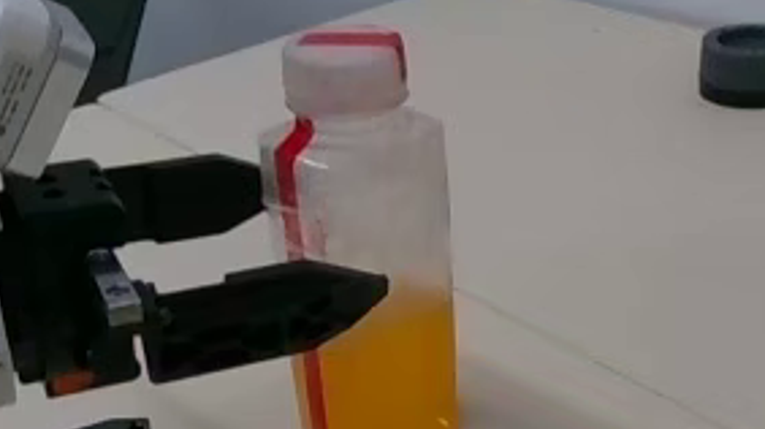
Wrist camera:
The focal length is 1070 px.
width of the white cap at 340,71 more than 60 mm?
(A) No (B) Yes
(A) No

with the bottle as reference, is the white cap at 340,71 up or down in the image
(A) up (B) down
(A) up

